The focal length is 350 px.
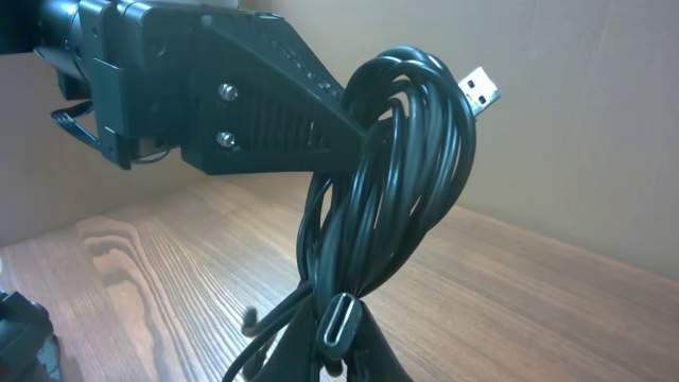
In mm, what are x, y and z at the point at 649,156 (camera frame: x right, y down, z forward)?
(477, -52, 518)

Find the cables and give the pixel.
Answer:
(408, 169)

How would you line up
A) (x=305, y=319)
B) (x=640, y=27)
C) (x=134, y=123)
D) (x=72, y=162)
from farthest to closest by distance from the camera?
(x=72, y=162) > (x=640, y=27) > (x=134, y=123) > (x=305, y=319)

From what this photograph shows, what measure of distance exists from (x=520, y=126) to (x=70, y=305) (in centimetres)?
84.6

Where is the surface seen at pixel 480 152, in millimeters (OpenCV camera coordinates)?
(298, -79, 709)

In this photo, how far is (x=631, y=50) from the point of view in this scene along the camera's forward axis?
1.614 ft

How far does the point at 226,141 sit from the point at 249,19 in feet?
0.169

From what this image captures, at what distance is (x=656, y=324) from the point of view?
46.3 centimetres

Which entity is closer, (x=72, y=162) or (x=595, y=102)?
(x=595, y=102)

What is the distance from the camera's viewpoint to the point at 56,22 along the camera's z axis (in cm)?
16.4

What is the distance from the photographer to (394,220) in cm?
9.6

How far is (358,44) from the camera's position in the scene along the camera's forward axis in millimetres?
835

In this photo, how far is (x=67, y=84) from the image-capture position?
0.187 meters

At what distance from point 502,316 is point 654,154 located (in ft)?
1.107

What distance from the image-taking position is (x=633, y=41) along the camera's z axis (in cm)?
48.7

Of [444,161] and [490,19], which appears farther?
[490,19]

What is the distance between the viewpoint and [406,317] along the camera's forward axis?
1.642ft

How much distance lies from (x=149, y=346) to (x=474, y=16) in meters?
0.762
